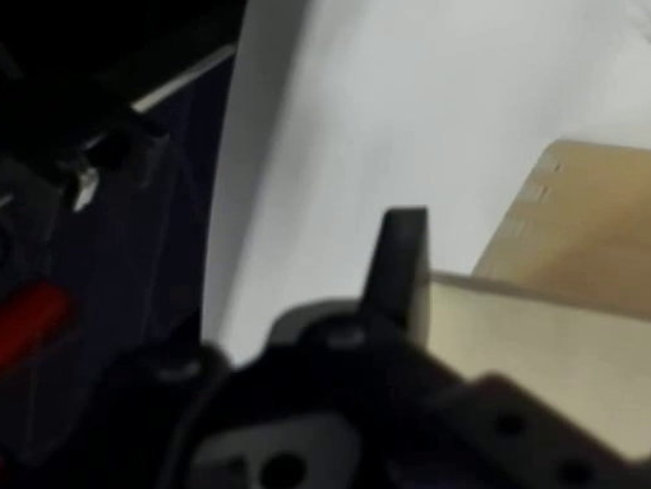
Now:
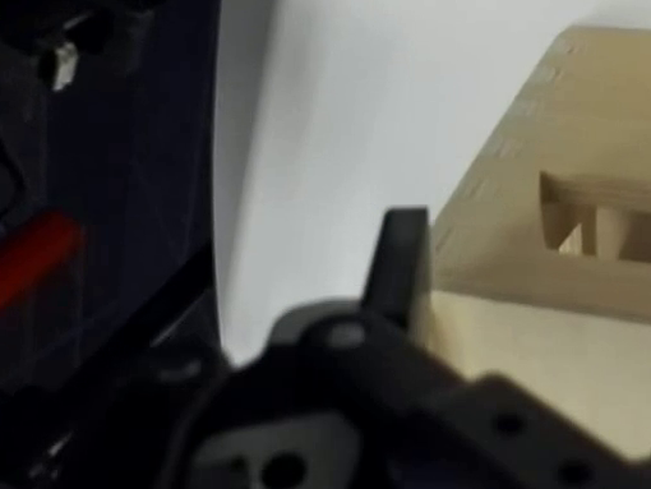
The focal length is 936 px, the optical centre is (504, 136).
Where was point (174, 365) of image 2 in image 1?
on the gripper
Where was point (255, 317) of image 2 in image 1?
hidden
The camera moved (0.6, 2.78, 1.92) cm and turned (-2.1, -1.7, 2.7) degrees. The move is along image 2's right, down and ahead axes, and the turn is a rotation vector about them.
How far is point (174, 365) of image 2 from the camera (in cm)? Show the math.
Match in image 1: it moves with the camera, so can't triangulate
Estimated depth ≈ 10.6 cm
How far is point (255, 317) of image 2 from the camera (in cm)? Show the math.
Match in image 1: hidden, so can't triangulate
Estimated depth ≈ 40.4 cm
